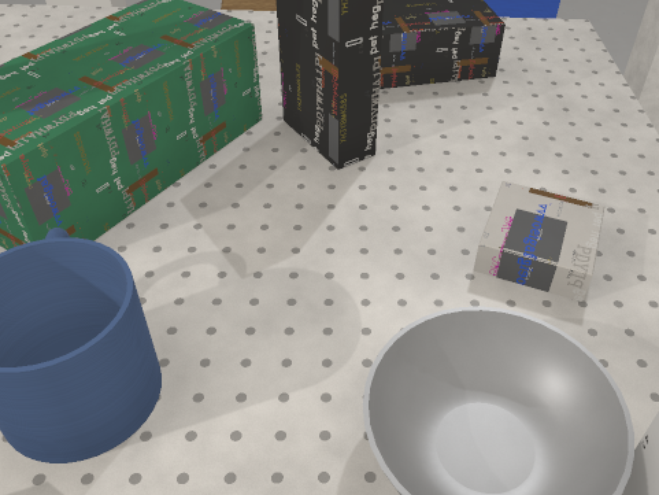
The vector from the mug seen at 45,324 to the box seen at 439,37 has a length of 43.3 cm.
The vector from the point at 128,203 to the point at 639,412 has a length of 38.5 cm.
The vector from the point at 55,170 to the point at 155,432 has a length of 18.5 cm.
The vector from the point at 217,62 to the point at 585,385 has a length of 36.5 cm.
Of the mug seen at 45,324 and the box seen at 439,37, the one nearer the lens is the mug.
